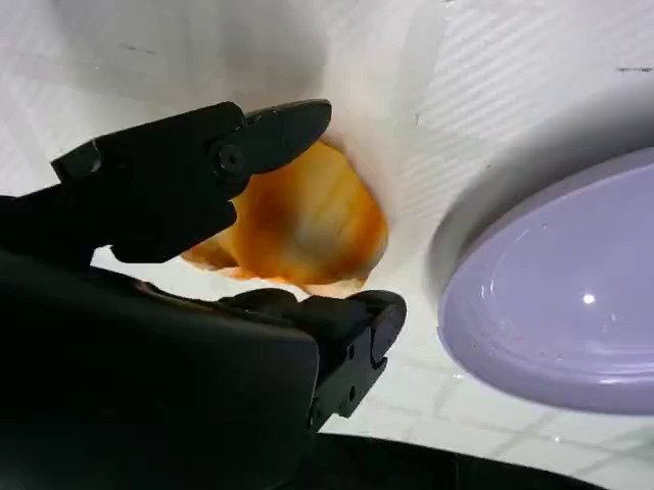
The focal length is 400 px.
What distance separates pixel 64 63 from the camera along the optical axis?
0.160 meters

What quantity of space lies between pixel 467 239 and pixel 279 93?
0.108m

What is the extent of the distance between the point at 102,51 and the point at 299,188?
0.092m

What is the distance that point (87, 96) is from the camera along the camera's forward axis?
16.9cm

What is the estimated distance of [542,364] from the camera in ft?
0.767

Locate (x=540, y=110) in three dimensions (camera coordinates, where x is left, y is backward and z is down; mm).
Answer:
(-75, -141, -49)

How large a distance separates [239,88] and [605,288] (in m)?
0.192

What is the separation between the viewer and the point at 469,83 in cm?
13.8

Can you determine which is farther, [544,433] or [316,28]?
[544,433]

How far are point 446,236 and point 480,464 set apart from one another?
2.050 feet

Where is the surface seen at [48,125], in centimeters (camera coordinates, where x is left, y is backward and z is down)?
(13.0, -18.5, -5.8)

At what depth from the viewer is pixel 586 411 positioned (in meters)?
0.230

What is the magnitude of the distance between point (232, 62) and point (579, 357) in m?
0.238

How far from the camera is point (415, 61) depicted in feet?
0.447

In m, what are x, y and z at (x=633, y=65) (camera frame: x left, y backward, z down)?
(-0.097, -0.126, -0.058)

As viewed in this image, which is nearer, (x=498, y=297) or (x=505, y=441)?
(x=498, y=297)

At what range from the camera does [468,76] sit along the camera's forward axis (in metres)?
0.137

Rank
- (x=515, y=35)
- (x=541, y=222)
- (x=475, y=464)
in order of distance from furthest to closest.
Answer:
(x=475, y=464), (x=541, y=222), (x=515, y=35)

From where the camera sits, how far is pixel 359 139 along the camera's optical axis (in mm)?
162

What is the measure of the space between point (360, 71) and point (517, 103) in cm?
5.7

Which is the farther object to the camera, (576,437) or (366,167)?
(576,437)

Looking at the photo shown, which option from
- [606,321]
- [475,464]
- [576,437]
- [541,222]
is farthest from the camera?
[475,464]

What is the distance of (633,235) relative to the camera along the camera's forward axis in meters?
0.168
